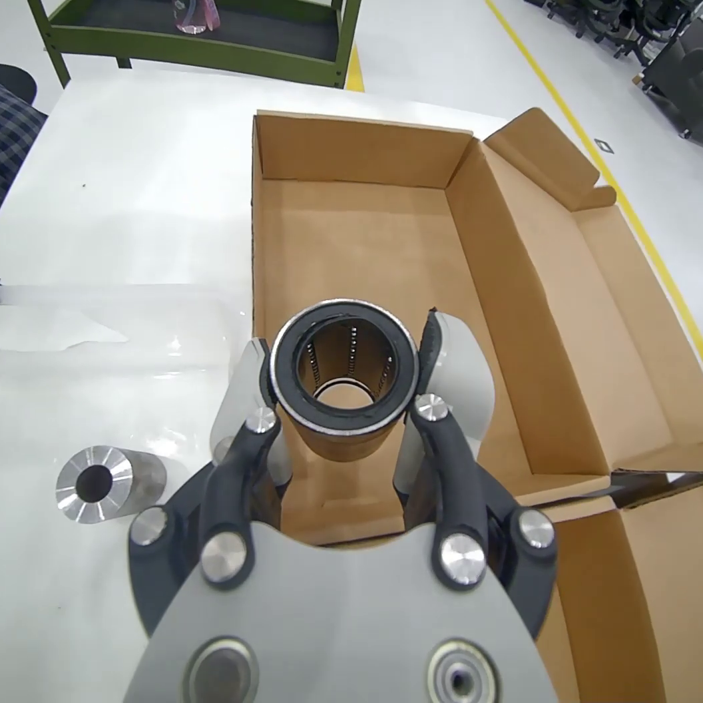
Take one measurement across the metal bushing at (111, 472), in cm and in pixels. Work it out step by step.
True size ≈ 3.5 cm
Opposite edges: (111, 447), (111, 518)
Size in pixels = 518 - 447 = 71 px
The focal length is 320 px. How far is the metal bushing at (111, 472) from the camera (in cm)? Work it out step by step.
Depth = focal length · true size / size in pixels = 320 · 3.5 / 71 = 15.8 cm
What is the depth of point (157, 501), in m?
0.197
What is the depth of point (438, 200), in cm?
34.0
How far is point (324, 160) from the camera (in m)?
0.302
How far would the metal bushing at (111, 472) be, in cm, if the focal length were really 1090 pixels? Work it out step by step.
Depth = focal length · true size / size in pixels = 1090 · 3.5 / 71 = 53.7 cm
